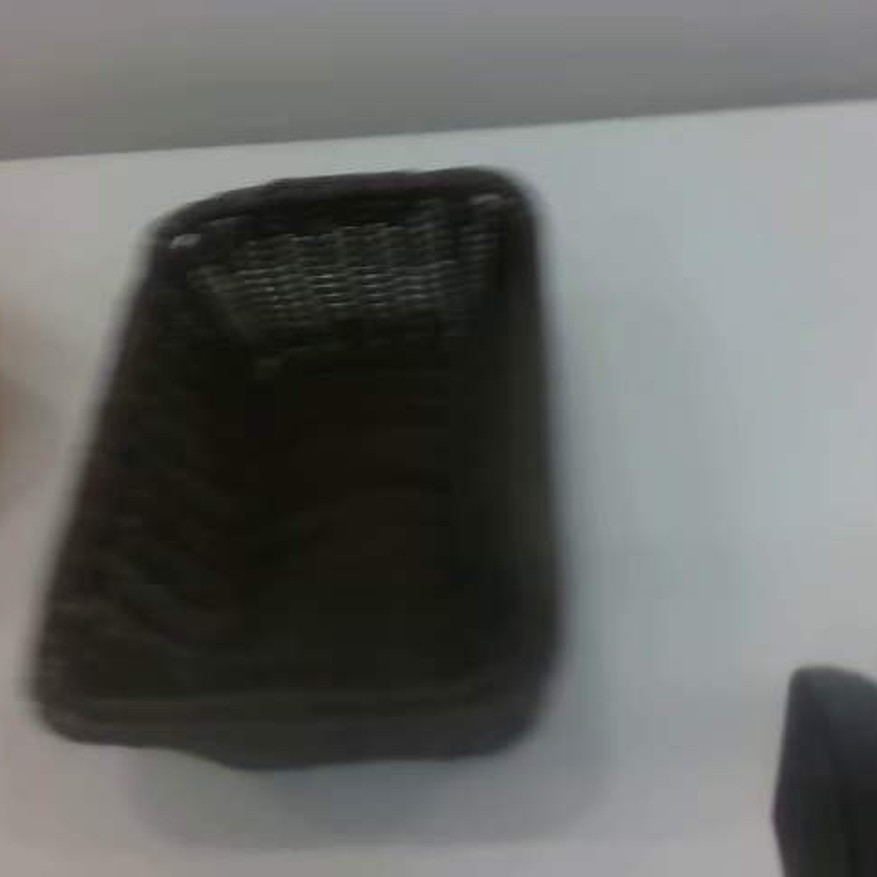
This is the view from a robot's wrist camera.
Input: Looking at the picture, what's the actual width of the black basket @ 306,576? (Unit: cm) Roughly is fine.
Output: I'd estimate 19 centimeters.
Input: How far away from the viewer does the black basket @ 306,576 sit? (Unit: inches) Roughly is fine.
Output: It's about 20 inches away.
